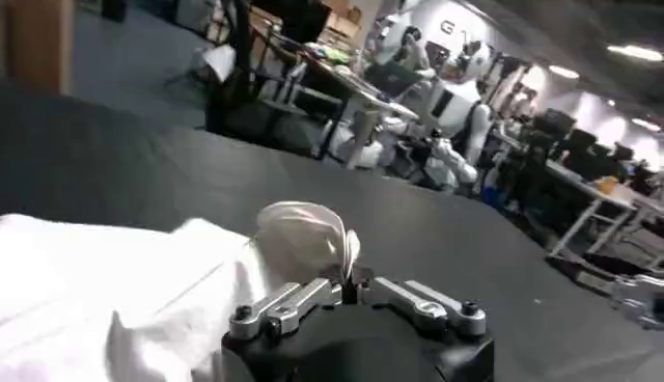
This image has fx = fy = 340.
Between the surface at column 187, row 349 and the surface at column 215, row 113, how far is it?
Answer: approx. 1586 millimetres
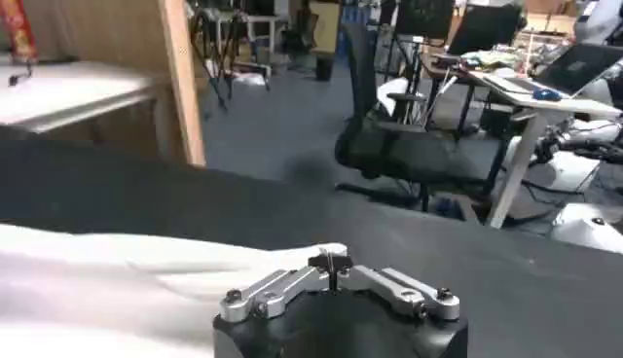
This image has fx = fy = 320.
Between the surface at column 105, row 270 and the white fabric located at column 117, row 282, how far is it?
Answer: approx. 18 millimetres
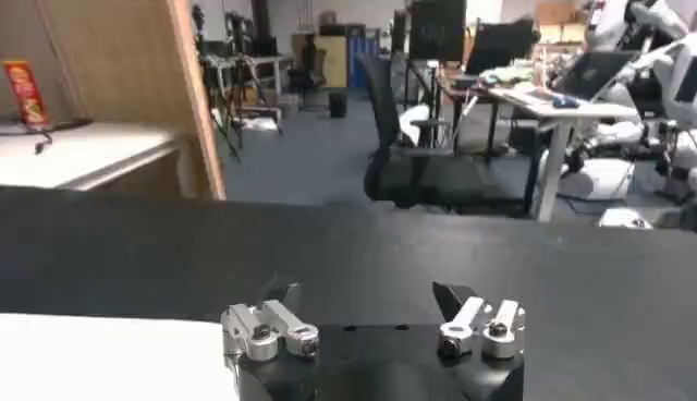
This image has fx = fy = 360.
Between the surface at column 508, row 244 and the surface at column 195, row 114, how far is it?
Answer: approx. 949 millimetres
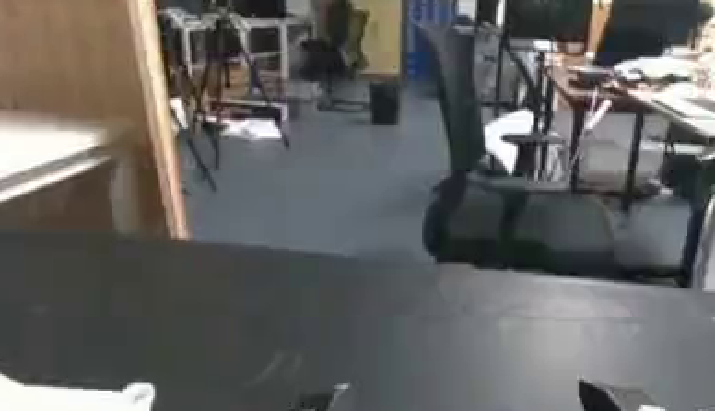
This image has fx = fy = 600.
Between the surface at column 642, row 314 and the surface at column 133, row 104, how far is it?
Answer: approx. 1380 millimetres
